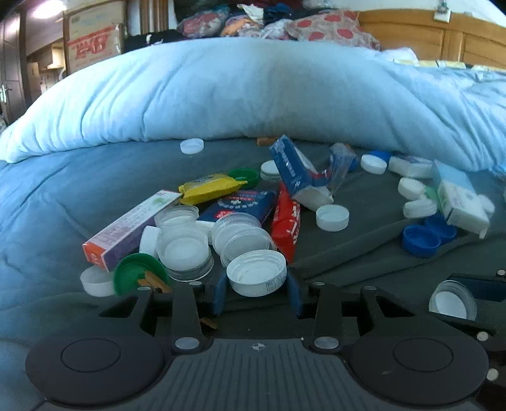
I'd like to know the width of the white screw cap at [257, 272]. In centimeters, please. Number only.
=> 3.4
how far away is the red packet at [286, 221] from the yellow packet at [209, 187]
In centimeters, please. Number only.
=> 7.8
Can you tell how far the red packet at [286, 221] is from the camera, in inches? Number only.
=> 7.7
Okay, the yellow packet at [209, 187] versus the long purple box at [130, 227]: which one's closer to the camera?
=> long purple box
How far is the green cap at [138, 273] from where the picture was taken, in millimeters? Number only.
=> 139
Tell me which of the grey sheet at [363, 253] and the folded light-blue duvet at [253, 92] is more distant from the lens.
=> folded light-blue duvet
